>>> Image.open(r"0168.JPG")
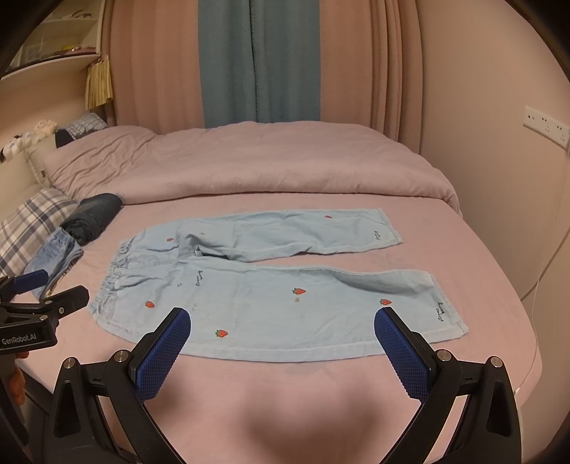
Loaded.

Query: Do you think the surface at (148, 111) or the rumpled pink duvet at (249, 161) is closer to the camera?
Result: rumpled pink duvet at (249, 161)
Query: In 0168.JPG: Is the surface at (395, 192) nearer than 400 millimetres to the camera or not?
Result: no
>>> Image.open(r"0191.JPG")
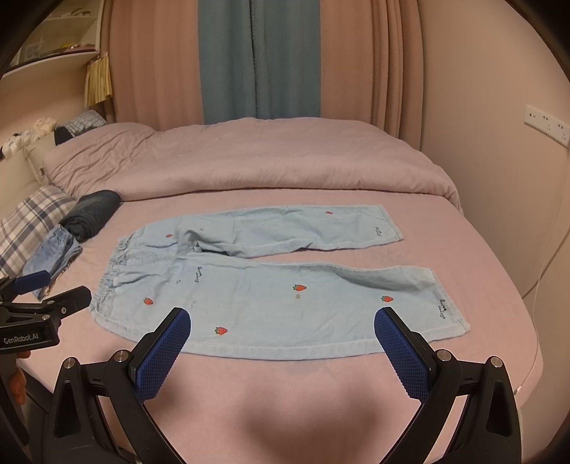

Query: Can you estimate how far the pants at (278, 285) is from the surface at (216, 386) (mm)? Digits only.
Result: 190
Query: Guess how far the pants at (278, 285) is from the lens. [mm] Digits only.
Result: 362
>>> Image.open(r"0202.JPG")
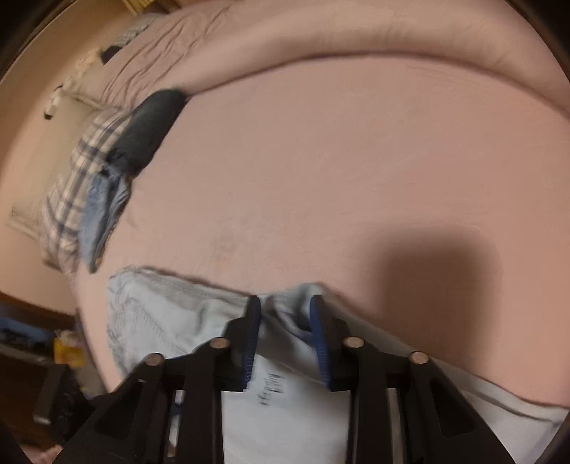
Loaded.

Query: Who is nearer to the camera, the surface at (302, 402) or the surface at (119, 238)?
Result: surface at (302, 402)
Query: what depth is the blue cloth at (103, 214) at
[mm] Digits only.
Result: 349
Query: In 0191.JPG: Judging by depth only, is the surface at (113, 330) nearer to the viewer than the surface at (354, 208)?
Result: yes
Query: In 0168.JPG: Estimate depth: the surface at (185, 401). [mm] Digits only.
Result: 212
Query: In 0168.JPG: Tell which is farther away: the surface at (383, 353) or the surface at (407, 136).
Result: surface at (407, 136)
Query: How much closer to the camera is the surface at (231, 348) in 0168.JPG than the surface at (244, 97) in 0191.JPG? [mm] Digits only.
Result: 837
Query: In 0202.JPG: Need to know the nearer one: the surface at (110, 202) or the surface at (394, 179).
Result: surface at (394, 179)
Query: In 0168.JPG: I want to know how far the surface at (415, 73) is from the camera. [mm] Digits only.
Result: 923
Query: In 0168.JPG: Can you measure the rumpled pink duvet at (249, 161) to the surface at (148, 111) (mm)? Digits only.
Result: 1174
